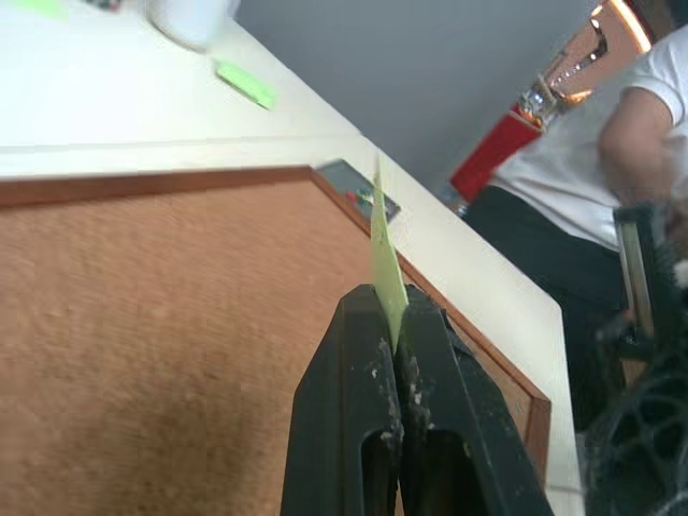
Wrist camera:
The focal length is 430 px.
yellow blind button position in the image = Not in this picture
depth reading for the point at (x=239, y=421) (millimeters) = 166
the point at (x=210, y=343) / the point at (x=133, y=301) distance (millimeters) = 36
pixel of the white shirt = (x=602, y=183)
